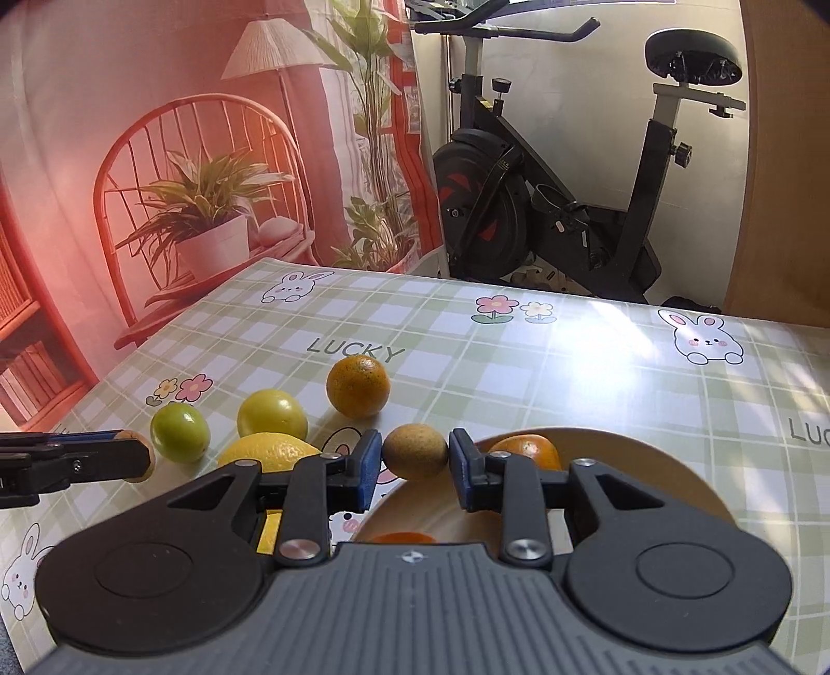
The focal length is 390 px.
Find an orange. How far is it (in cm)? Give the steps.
Location: (358, 386)
Endpoints: (339, 412), (378, 360)
Size in pixels = √((378 − 339)² + (412 − 360)²) = 65 px
Actual size ≈ 4.3 cm
Distance = focal length × actual size ÷ size in pixels = 390 × 4.3 ÷ 65 = 25.8 cm
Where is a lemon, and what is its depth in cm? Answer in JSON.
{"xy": [270, 450], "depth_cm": 18.3}
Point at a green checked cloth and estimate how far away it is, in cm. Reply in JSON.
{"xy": [571, 364], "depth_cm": 27.6}
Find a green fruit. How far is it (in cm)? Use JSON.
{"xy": [180, 431], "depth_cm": 23.3}
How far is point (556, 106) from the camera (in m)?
1.030
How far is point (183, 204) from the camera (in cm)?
55.3
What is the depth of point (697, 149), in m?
0.760
